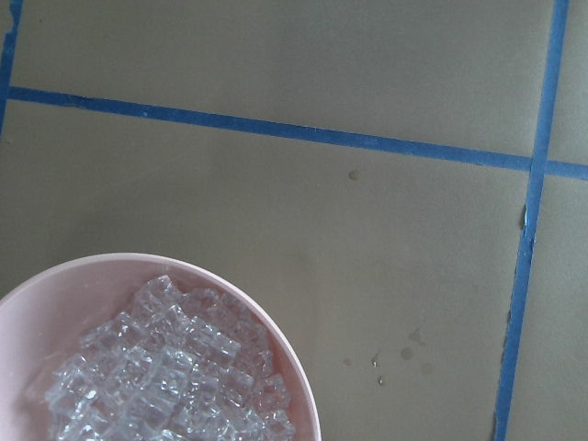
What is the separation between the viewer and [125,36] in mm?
320

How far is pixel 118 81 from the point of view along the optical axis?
1.048ft

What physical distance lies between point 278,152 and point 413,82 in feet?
0.364

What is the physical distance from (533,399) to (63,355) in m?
0.327

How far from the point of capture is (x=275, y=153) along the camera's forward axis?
31.3 cm

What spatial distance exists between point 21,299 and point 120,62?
186 mm

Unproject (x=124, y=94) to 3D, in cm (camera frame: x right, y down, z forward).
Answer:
(-12.8, -9.4, 31.9)

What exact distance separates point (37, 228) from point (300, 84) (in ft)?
0.742

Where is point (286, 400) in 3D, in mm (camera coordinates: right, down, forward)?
(-6, 116, 272)

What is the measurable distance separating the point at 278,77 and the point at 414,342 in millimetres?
217

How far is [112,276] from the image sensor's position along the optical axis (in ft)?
0.832

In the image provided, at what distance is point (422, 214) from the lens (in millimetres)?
308

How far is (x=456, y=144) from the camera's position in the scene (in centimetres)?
30.7

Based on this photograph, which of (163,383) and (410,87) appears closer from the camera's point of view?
(163,383)

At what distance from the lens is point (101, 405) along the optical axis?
0.263 m

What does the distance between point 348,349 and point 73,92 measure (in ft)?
0.922

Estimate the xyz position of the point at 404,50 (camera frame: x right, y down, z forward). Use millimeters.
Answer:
(80, -123, 310)

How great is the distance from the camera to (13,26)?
12.75 inches

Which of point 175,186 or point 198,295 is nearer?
point 198,295

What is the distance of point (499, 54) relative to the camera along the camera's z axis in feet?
1.006

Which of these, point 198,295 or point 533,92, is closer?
point 198,295
